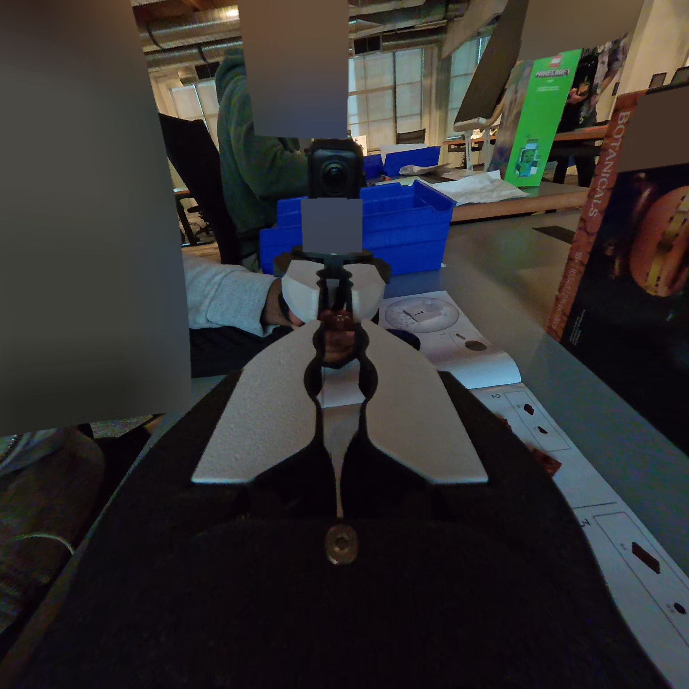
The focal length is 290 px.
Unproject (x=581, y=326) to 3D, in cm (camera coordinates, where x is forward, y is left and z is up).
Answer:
(25.1, -20.5, 1.6)

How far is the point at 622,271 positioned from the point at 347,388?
0.733ft

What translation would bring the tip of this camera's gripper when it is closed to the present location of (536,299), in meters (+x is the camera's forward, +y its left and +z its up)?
(0.212, -0.237, 0.044)

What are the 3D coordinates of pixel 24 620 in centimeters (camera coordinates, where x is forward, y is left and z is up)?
(20.2, 22.4, -19.3)

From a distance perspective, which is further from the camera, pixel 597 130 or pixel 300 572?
pixel 597 130

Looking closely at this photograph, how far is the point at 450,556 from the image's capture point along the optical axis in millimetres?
48

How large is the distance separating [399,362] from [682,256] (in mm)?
199

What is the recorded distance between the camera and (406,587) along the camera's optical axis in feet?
0.146

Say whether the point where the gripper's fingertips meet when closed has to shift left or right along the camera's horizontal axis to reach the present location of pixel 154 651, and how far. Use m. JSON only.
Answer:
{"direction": "left", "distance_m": 0.024}

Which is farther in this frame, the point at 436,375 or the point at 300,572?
the point at 436,375

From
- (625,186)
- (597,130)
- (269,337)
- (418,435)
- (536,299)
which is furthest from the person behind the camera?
(597,130)

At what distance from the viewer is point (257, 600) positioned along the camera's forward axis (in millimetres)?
43

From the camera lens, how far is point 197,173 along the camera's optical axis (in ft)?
3.170

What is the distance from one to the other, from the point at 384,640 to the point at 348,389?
0.727ft

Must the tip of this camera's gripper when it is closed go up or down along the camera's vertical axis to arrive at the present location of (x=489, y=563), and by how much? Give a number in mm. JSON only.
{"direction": "down", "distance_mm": 46}

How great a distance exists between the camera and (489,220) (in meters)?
0.677

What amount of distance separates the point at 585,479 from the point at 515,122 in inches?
34.75

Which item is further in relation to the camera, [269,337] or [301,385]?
[269,337]

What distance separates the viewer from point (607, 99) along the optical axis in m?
3.829

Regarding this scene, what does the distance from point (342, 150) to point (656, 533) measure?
0.991ft

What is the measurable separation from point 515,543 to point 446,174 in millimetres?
1384

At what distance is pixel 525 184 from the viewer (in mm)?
762

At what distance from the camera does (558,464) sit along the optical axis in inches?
7.11

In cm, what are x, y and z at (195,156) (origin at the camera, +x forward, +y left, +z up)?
(98.8, 50.9, 64.4)

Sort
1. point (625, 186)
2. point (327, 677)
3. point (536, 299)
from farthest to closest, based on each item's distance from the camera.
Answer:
point (536, 299), point (625, 186), point (327, 677)

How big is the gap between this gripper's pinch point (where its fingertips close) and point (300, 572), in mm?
108

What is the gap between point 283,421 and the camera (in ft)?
0.251
